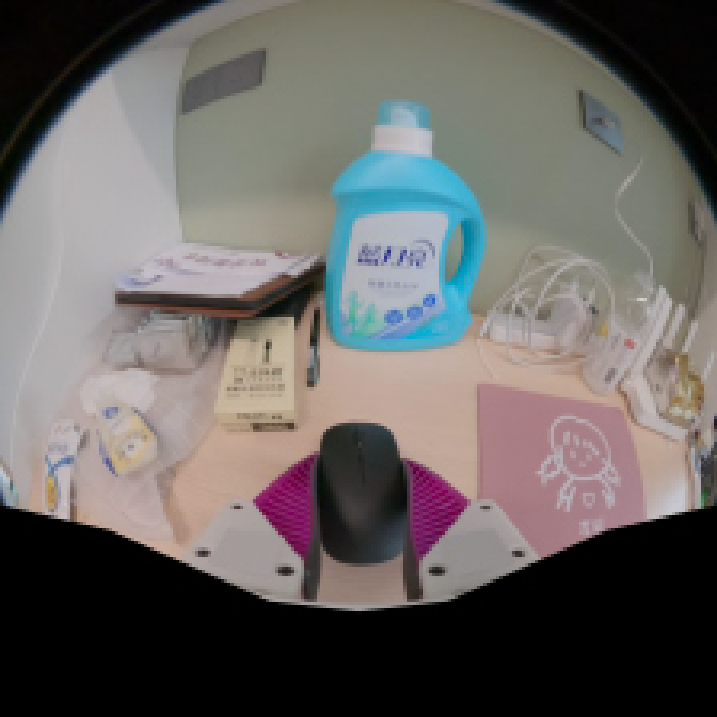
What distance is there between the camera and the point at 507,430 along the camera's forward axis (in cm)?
24.7

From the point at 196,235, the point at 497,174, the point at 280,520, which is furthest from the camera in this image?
the point at 196,235

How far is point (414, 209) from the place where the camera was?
0.742 feet

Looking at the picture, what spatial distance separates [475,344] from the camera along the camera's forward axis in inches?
13.89

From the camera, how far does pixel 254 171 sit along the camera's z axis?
336 millimetres

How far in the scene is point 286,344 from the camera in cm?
28.6

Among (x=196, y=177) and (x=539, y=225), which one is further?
(x=196, y=177)

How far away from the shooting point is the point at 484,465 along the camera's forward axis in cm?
21.8

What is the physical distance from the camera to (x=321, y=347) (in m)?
0.34

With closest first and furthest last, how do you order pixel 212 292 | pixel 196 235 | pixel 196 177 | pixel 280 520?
1. pixel 280 520
2. pixel 212 292
3. pixel 196 177
4. pixel 196 235

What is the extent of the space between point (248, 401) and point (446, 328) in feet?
0.76

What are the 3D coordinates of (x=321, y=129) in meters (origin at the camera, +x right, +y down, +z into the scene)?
(-0.051, -0.312, 0.284)

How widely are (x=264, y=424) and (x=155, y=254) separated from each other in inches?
15.45

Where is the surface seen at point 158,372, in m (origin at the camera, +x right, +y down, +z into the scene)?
(-0.234, 0.018, 0.265)

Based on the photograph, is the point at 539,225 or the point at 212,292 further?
the point at 539,225

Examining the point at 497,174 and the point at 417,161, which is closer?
the point at 417,161

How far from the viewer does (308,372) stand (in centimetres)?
29.2

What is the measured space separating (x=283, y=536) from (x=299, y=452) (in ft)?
0.49

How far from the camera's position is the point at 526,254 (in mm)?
331

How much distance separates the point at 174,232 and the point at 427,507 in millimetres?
560

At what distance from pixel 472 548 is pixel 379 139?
295 mm

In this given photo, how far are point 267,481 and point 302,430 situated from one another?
59 millimetres

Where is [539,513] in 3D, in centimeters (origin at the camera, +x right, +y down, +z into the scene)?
(15.7, 13.6, 17.5)
